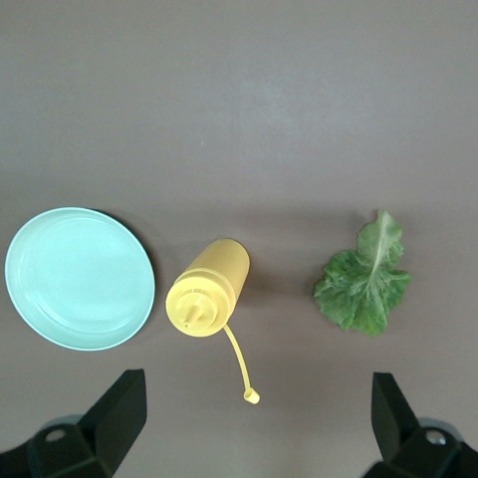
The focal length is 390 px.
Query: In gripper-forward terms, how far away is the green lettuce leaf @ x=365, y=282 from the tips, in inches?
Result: 13.4 in
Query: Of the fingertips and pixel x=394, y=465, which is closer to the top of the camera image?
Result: the fingertips
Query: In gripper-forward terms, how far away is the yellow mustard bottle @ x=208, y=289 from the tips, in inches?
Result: 7.8 in
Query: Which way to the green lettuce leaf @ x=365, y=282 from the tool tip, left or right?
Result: right
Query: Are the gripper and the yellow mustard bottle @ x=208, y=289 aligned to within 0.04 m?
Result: no
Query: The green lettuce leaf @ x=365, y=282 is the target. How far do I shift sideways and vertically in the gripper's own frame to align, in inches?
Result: right by 4.6 in and down by 1.4 in
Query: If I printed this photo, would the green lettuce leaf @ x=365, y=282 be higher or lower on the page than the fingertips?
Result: higher
